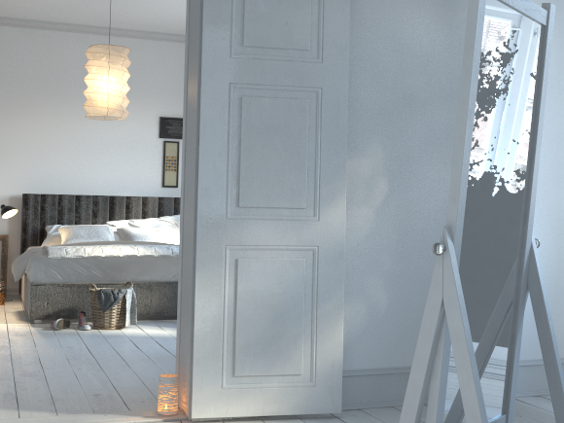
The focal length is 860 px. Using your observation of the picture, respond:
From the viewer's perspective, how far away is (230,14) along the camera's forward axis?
3.83 m

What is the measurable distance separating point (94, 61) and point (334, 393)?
353 cm

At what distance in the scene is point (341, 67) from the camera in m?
3.91

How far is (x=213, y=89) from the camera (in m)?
3.82

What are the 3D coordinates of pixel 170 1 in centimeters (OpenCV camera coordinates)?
(-102, -192, 792)

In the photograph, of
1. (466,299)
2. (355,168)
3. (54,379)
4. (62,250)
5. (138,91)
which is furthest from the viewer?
(138,91)

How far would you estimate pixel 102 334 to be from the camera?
21.2 ft

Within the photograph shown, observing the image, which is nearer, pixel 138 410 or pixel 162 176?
pixel 138 410

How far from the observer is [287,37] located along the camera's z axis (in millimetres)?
3868

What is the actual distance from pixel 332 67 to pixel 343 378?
146cm

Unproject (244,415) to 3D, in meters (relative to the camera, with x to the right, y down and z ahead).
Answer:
(-0.16, 0.89, 3.85)

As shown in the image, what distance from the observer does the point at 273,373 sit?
3866 millimetres

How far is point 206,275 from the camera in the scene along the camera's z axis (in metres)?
3.82

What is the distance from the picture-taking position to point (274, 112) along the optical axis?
3.86m

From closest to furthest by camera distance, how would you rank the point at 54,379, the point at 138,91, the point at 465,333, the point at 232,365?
the point at 465,333
the point at 232,365
the point at 54,379
the point at 138,91

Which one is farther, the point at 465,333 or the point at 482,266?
the point at 482,266

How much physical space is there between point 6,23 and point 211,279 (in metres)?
6.09

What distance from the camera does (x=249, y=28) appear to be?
384cm

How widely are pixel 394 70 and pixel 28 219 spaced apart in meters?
5.68

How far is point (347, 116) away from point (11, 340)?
3.36 m

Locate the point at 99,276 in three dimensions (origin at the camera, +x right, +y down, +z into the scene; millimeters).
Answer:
(-1456, 518, 7100)

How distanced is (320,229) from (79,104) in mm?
5886

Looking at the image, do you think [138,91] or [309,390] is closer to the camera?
[309,390]
